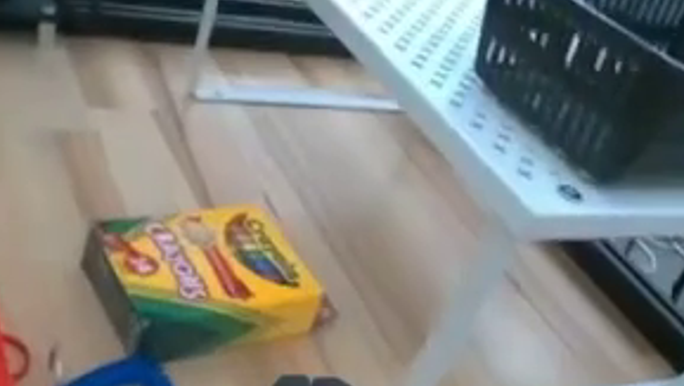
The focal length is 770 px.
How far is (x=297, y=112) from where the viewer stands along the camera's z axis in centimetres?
58.2

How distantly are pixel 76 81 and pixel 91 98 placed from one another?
0.83 inches

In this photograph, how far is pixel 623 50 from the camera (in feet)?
0.902

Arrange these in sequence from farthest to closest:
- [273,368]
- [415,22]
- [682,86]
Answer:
1. [415,22]
2. [273,368]
3. [682,86]

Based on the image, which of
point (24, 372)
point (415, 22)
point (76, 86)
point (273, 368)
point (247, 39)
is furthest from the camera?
point (247, 39)

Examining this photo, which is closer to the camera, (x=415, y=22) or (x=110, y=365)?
(x=110, y=365)

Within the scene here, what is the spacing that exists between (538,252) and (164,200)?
0.824 feet

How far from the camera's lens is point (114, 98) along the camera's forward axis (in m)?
0.515

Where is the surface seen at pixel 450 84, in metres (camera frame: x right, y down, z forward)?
(0.045, -0.045, 0.339)

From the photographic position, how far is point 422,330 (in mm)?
419

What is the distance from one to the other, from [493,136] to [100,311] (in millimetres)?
192

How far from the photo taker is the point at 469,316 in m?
0.300

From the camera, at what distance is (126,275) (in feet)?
1.100

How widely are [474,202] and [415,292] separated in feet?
0.434

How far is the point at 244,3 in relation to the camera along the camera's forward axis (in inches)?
26.46

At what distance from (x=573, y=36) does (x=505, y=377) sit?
193mm

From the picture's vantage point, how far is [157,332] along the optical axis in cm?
32.5

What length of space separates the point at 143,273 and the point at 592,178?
19.1cm

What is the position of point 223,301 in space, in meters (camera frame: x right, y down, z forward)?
(-0.054, 0.049, 0.342)

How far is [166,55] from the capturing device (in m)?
0.589

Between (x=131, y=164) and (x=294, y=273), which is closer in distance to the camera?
(x=294, y=273)

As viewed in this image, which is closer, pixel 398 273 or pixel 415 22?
pixel 415 22

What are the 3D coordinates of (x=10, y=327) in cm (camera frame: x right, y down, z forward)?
(-14.7, 5.9, 32.2)
